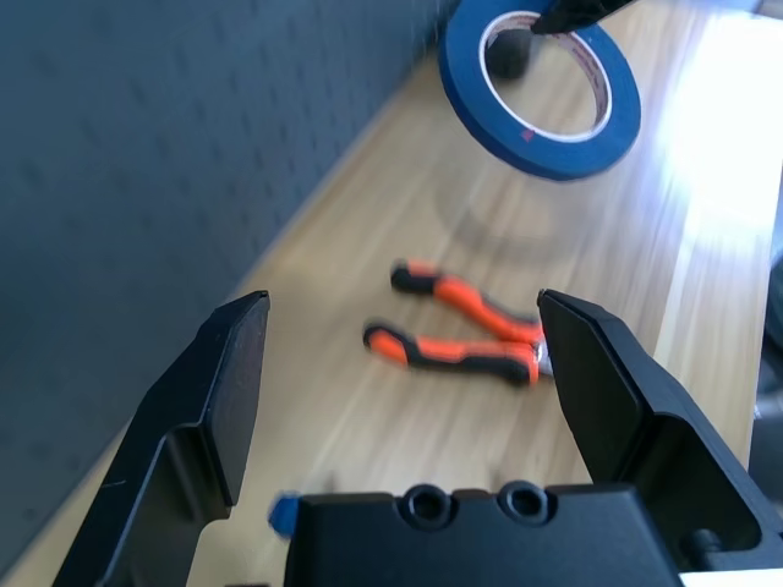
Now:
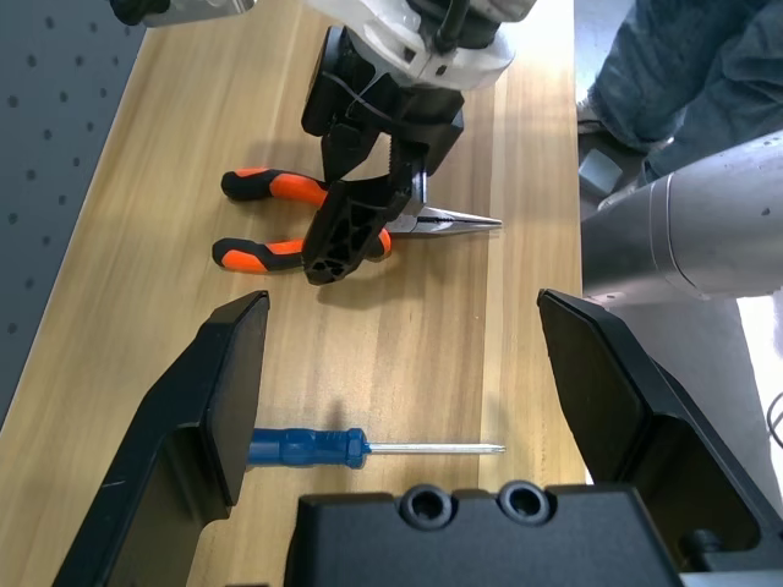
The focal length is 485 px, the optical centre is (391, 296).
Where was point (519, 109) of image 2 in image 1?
[703, 283]
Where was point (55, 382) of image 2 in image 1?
hidden
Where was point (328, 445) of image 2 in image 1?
hidden
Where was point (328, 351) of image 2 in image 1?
[442, 465]
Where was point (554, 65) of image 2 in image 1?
[751, 250]
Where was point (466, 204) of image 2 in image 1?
hidden
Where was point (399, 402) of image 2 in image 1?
hidden
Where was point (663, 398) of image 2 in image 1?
on the gripper
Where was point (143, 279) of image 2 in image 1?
[293, 334]
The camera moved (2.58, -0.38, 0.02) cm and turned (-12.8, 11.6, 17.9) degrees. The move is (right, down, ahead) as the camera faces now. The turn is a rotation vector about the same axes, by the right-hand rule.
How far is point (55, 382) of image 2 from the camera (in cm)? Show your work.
Match in image 1: hidden, so can't triangulate
Depth by eye ≈ 25.8 cm
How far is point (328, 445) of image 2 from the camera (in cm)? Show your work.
Match in image 1: hidden, so can't triangulate
Depth by eye ≈ 23.5 cm
